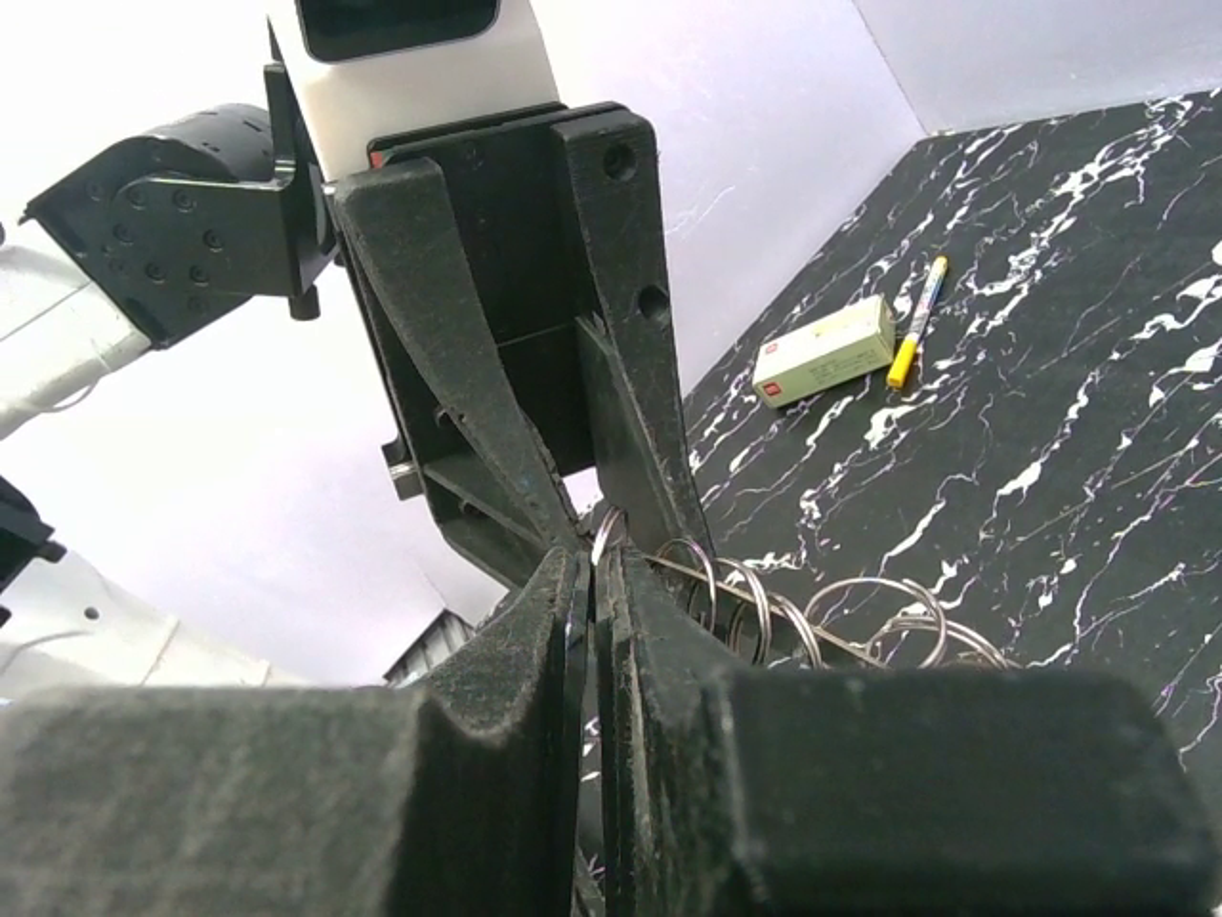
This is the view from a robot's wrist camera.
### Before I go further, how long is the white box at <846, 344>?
Around 11.7cm.

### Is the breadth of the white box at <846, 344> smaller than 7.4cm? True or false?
True.

